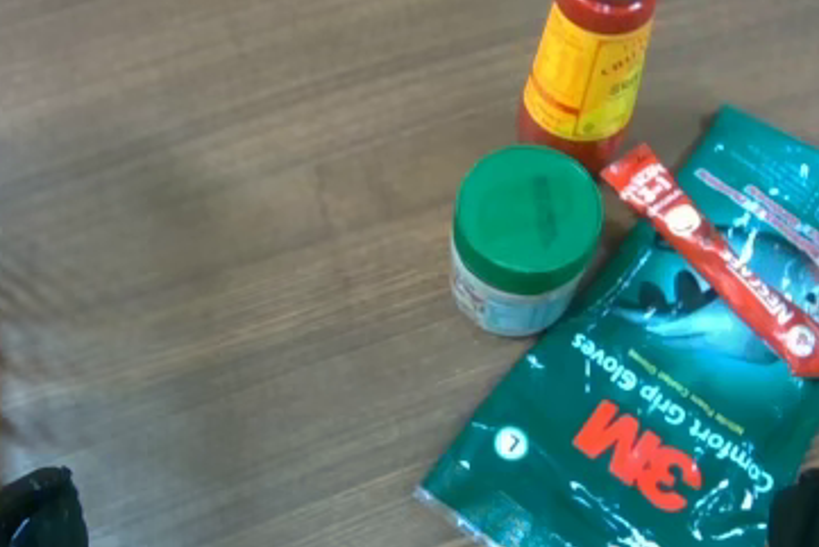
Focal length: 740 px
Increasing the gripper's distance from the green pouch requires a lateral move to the left.
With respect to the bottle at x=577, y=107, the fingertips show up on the left side of the frame.
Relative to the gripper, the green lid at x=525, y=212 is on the right.
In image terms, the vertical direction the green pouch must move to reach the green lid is up.
